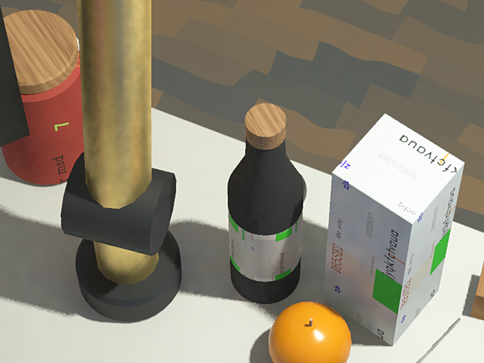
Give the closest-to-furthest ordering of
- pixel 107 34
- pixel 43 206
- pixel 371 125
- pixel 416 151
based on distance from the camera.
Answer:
pixel 107 34, pixel 416 151, pixel 43 206, pixel 371 125

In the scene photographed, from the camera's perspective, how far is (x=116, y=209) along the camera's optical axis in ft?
3.86

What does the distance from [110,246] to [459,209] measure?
1.17m

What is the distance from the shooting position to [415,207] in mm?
1113

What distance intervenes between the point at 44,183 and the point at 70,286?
103 mm

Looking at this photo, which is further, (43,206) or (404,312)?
(43,206)

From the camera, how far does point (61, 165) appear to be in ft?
4.38

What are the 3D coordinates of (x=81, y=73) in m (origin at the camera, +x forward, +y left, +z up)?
(1.095, 0.115, 0.077)

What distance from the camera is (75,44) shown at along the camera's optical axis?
1.26m

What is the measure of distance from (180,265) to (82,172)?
0.14 metres

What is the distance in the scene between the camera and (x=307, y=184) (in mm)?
1362

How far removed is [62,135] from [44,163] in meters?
0.04

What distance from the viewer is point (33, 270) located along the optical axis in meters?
1.32

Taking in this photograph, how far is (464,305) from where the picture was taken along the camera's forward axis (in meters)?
1.29

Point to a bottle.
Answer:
(265, 212)

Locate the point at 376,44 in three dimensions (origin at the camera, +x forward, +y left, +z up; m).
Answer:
(2.479, -0.219, 0.222)

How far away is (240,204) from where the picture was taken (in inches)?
46.52

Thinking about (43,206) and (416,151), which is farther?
(43,206)
